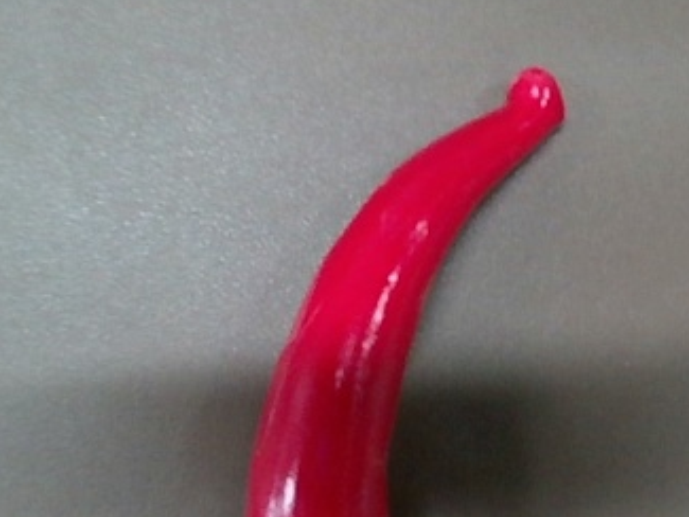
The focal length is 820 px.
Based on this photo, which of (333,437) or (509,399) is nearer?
(333,437)

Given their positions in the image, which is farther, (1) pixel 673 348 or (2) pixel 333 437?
(1) pixel 673 348

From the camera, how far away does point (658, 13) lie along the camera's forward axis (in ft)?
0.555

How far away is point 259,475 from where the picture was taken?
0.135 metres

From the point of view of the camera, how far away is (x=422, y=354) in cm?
15.9

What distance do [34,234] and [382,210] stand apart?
64mm

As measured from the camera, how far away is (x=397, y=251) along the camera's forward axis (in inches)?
5.65

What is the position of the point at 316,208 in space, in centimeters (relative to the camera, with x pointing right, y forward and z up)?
(-0.5, 16.0, 0.9)

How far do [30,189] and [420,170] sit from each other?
7.2 cm

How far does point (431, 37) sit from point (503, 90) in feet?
0.059

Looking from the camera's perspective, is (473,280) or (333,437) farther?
(473,280)

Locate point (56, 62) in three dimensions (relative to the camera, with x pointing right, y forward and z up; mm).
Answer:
(-54, 160, 37)

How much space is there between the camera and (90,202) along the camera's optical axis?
0.157 meters

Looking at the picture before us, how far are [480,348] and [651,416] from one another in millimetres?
39

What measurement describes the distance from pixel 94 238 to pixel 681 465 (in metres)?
0.124

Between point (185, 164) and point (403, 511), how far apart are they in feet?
0.257

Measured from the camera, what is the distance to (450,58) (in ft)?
0.542

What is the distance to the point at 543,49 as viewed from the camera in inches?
6.56

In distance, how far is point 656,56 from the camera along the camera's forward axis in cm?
16.8

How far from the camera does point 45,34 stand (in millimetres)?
160

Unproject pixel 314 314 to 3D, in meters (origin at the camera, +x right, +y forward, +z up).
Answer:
(-0.005, 0.140, -0.010)
